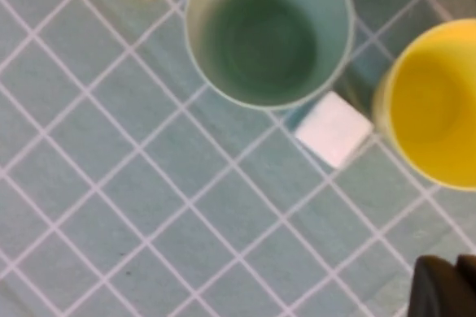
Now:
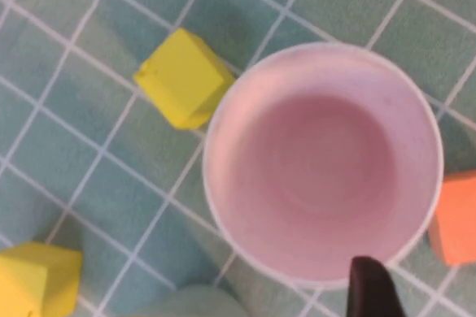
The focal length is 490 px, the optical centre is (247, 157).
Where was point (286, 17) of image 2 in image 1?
out of view
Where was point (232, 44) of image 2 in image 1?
out of view
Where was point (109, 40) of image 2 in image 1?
out of view
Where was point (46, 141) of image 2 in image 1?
out of view
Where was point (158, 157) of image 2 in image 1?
out of view
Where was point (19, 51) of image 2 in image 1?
out of view
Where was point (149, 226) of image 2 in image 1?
out of view
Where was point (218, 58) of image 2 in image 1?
out of view
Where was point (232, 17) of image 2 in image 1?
out of view
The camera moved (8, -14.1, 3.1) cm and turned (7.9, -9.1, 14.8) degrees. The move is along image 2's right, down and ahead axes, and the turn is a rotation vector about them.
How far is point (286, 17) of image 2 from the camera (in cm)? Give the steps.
Match in image 1: out of view, so can't triangulate
Estimated depth ≈ 28.2 cm
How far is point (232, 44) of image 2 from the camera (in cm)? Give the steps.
Match in image 1: out of view, so can't triangulate
Estimated depth ≈ 28.8 cm
